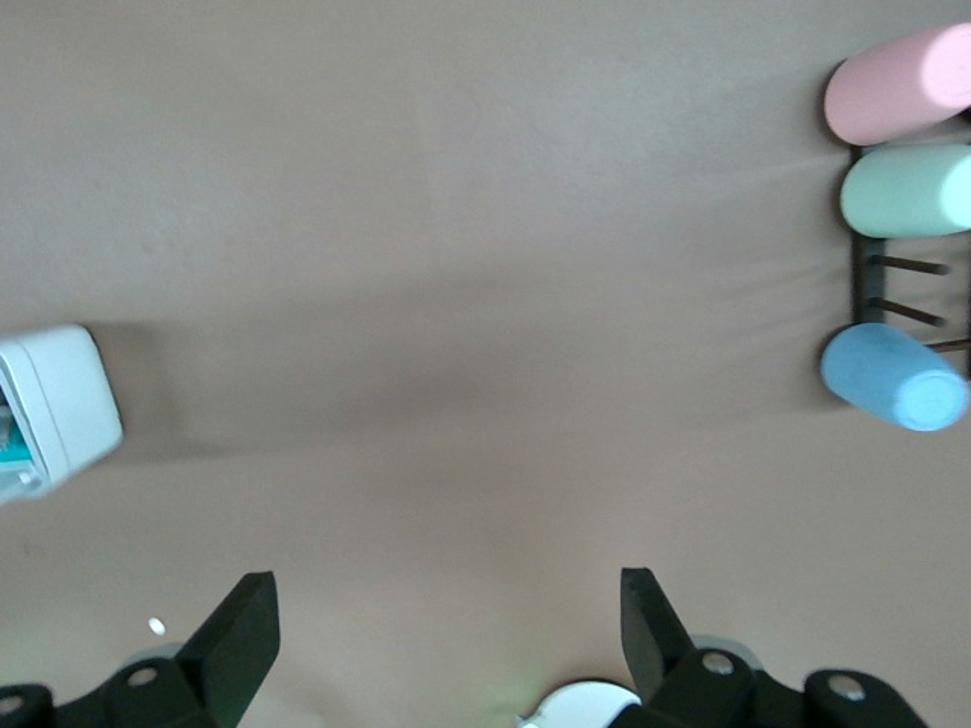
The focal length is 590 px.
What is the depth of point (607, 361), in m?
0.596
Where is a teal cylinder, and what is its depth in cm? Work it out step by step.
Position in the image: (908, 190)
Edge pixels: (905, 146), (905, 237)
Apparent size = 237 - 146 = 91 px
Actual size ~ 7.2 cm
Depth = focal length * actual size / apparent size = 590 * 7.2 / 91 = 46.7 cm
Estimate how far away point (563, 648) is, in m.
0.702
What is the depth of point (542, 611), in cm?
69.0
